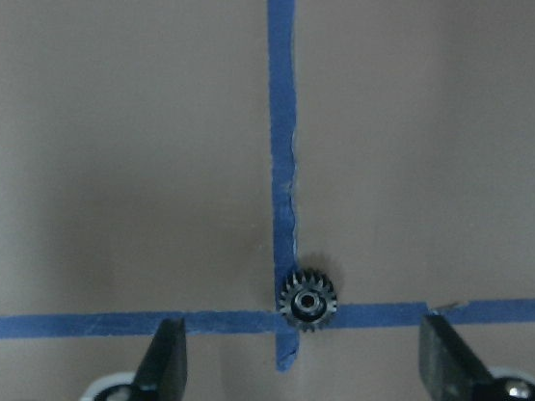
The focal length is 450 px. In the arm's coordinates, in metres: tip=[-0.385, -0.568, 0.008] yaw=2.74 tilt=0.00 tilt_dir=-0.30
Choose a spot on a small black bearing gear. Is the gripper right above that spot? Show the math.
Small black bearing gear: pixel (308, 305)
Spot straight below the gripper: (298, 319)
Error right in the image ≈ 0.004 m
Error up in the image ≈ 0.005 m
Image right, in the arm's axes = (cos(yaw), sin(yaw)) = (cos(2.74), sin(2.74)) = (-0.920, 0.391)
Image up, in the arm's axes = (-sin(yaw), cos(yaw)) = (-0.391, -0.920)
Move = error right × image right + error up × image up = 0.004 × (-0.920, 0.391) + 0.005 × (-0.391, -0.920) = (-0.006, -0.003) m
Target = tip + move = (-0.385, -0.568) + (-0.006, -0.003) = (-0.391, -0.571) m
Distance to move = √((-0.006)² + (-0.003)²) = 0.007 m
Lined up (within 0.02 m)? 0.007 < 0.02, so yes
